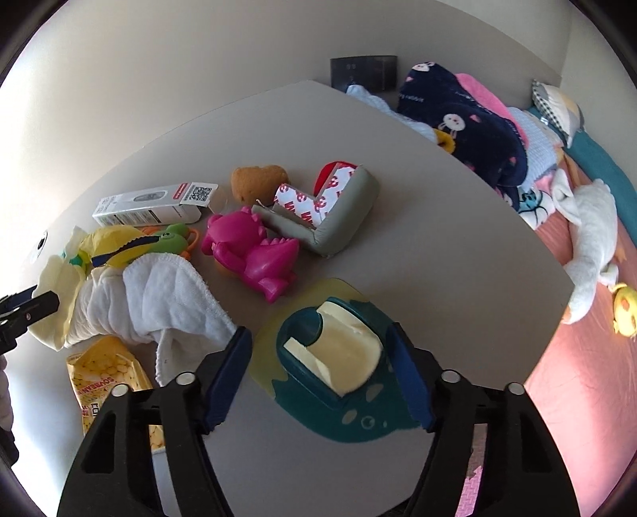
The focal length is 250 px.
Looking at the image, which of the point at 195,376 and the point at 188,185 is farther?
the point at 188,185

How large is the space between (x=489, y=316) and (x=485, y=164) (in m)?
0.306

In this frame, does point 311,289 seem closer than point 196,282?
No

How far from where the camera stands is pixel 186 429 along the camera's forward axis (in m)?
0.049

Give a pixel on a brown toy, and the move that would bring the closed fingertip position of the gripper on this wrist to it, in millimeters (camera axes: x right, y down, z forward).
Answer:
[258, 178], offset (-45, -102, 39)

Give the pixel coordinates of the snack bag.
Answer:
[107, 378]

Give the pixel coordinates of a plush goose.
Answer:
[590,234]

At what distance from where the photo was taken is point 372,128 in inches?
9.60

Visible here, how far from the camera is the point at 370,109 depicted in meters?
0.271

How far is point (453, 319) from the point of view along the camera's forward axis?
13.6cm

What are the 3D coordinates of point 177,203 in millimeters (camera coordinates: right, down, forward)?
(-110, -49, 163)

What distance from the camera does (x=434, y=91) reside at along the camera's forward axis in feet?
1.115

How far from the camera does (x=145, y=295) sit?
10.5cm

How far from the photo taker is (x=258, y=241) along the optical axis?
136 mm

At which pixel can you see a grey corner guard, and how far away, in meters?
[339, 210], 0.132 meters

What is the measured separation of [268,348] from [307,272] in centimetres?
5.5

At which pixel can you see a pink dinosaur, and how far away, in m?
(255, 250), 0.133 m

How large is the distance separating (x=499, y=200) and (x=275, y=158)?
0.226 metres

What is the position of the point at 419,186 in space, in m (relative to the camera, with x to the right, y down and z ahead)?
(0.089, -0.070, 0.193)

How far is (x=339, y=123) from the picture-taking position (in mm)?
251

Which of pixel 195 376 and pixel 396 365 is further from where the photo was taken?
pixel 396 365

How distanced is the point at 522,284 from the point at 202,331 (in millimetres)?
224
